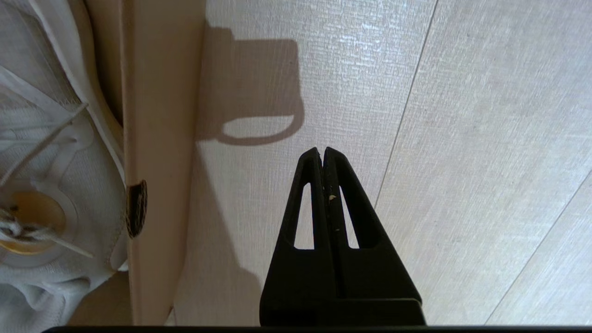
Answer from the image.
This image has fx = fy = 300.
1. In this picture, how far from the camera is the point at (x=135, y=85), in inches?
4.6 inches
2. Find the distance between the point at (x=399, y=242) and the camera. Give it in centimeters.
29.2 centimeters
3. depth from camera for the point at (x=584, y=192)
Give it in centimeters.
27.2 centimeters
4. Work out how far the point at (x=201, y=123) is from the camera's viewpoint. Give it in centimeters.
21.6 centimeters
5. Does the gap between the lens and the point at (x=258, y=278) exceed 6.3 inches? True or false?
true
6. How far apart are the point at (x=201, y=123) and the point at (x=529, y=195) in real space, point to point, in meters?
0.294 meters
